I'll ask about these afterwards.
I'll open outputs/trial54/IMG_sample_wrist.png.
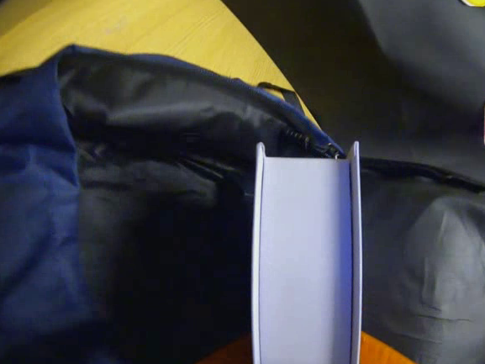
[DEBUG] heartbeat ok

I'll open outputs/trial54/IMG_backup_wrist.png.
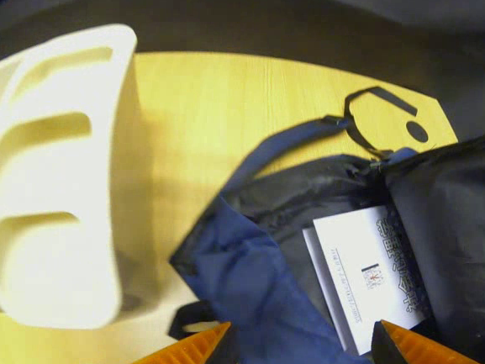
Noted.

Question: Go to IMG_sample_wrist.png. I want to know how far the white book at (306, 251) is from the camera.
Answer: 91 millimeters.

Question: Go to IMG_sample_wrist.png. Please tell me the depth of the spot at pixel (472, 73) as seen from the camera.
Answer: 284 millimeters.

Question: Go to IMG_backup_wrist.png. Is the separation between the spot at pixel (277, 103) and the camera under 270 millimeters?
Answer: No.

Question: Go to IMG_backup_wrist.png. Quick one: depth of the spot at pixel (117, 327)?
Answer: 226 millimeters.

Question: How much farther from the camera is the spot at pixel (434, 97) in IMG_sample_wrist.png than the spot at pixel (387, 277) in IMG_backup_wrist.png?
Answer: 127 millimeters.

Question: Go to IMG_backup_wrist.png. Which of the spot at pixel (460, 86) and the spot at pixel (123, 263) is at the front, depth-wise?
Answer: The spot at pixel (123, 263).

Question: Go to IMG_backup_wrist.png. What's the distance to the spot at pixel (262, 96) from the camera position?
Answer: 397 millimeters.

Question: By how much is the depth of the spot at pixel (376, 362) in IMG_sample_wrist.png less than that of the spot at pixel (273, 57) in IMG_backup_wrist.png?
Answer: 366 millimeters.

